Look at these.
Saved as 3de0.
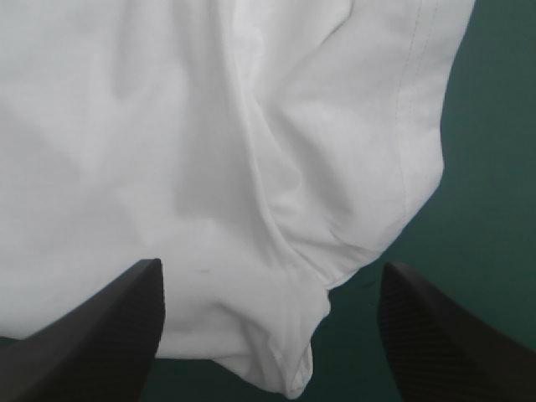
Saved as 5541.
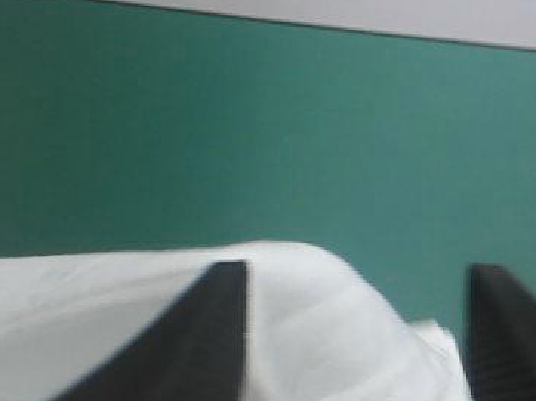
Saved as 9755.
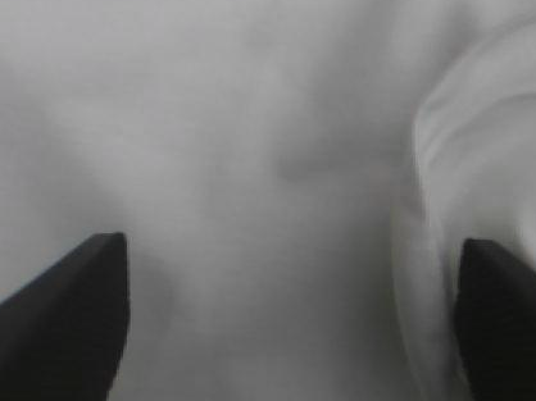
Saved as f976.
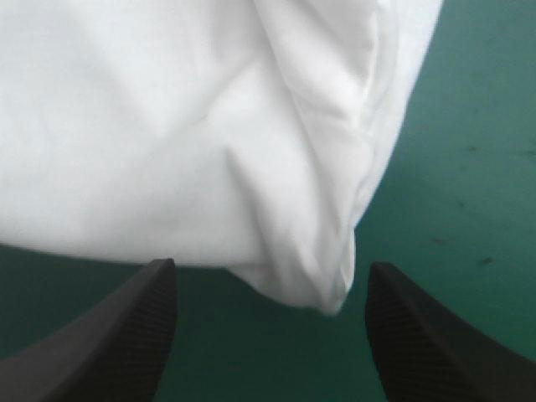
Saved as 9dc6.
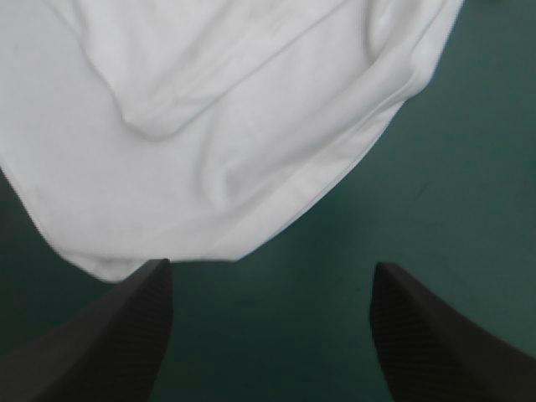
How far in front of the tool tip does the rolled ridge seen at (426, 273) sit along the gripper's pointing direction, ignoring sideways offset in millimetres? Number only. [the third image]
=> 15
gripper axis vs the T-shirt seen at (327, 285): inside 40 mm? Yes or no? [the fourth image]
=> yes
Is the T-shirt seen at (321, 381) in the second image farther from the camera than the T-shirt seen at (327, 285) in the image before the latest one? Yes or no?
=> yes
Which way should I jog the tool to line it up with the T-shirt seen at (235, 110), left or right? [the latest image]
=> left
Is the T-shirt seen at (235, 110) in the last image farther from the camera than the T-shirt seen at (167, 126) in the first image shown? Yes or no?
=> yes
